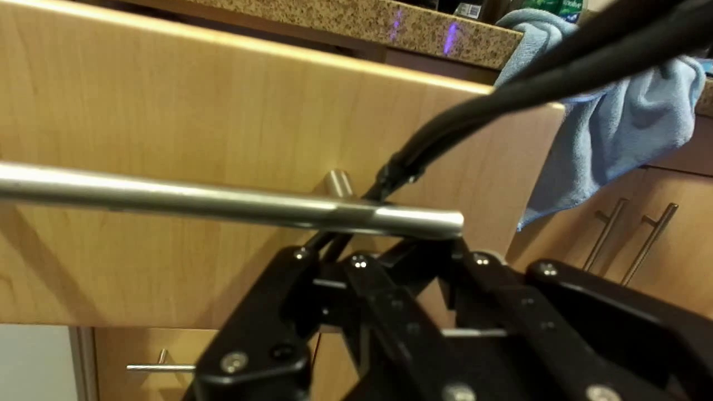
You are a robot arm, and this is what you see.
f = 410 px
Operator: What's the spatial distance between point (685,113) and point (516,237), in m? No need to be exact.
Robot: 0.25 m
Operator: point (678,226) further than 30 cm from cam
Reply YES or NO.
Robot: YES
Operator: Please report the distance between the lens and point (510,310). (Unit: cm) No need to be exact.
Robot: 10 cm
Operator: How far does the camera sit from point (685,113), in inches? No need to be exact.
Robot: 18 in
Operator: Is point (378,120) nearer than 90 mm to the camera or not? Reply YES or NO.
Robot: NO
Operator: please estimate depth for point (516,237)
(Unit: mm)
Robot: 601 mm
